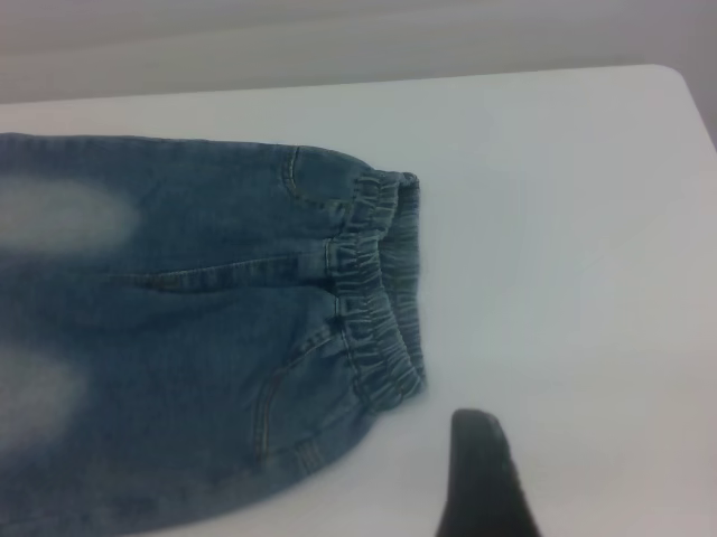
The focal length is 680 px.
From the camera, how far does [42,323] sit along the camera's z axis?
50.9 cm

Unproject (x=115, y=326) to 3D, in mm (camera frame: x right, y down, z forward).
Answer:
(-173, 37, 501)

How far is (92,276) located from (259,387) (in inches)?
6.80

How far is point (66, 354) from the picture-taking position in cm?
49.1

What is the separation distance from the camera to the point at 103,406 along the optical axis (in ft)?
1.515

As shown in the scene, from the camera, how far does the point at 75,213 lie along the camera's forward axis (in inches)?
22.64

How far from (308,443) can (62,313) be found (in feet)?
0.708

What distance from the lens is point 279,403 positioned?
0.456 meters

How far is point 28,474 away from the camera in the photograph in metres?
0.444

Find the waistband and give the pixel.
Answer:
(375,302)

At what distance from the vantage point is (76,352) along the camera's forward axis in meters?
0.491

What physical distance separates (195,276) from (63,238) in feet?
0.416

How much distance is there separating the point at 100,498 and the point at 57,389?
0.087 metres

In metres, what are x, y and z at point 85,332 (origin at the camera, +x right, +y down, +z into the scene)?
(-0.195, 0.042, 0.500)

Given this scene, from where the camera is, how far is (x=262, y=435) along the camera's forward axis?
444 mm
